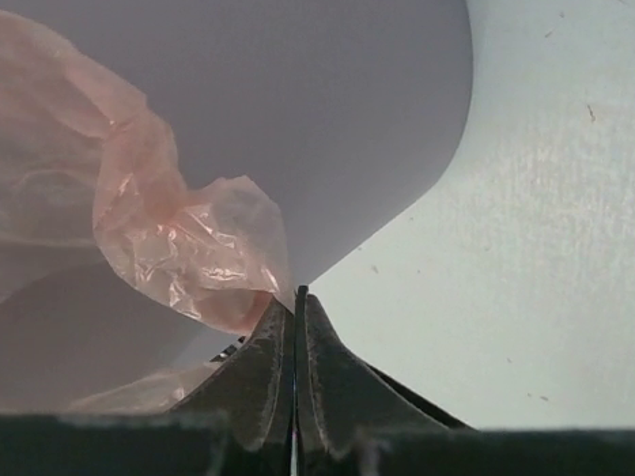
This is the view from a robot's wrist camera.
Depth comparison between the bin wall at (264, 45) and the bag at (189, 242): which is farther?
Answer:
bin wall
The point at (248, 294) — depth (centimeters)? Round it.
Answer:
14
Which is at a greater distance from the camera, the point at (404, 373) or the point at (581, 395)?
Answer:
point at (404, 373)
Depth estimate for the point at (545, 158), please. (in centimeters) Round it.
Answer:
24
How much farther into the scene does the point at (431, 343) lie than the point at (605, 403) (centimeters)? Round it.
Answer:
8
